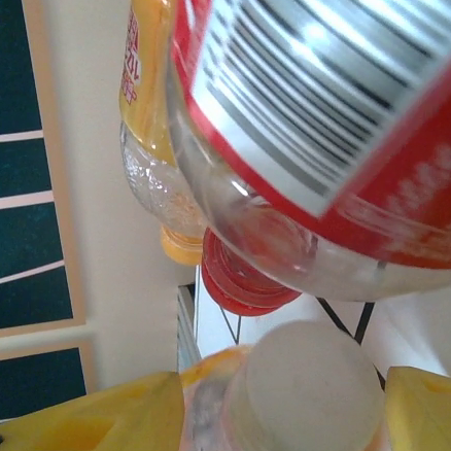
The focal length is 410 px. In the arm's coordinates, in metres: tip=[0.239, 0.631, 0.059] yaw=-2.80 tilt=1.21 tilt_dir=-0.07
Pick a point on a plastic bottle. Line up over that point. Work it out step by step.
Plastic bottle: at (158, 184)
Going straight down, the gripper lands at: (415, 363)
Gap right in the image ≈ -0.059 m
Gap up in the image ≈ 0.050 m
Image right, in the arm's axes = (cos(yaw), sin(yaw)) = (cos(-2.80), sin(-2.80)) = (-0.942, -0.335)
Image up, in the arm's axes = (-sin(yaw), cos(yaw)) = (0.335, -0.942)
Move = gap right × image right + gap up × image up = -0.059 × (-0.942, -0.335) + 0.050 × (0.335, -0.942) = (0.072, -0.027) m
Target = tip + move = (0.239, 0.631) + (0.072, -0.027) = (0.311, 0.604) m
Distance to move = √(0.072² + (-0.027)²) = 0.077 m
Lined up before the move (within 0.02 m)? 0.077 ≥ 0.02, so no
